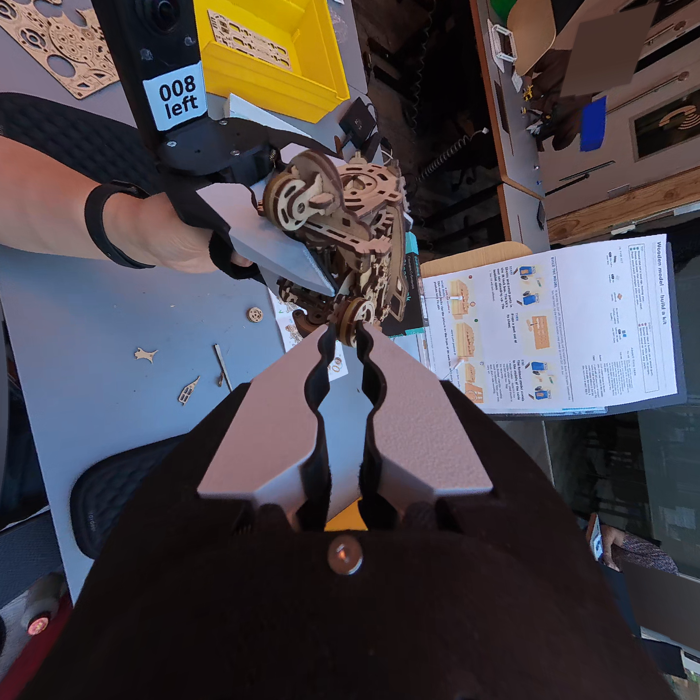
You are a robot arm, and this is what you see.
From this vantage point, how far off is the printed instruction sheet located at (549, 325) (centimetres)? 52.8cm
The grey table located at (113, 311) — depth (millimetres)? 394mm
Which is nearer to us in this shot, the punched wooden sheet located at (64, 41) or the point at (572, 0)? the punched wooden sheet located at (64, 41)
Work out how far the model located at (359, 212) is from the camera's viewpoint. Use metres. 0.131m
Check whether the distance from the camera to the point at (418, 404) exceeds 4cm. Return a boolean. true
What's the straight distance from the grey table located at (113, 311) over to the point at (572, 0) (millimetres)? 2246mm
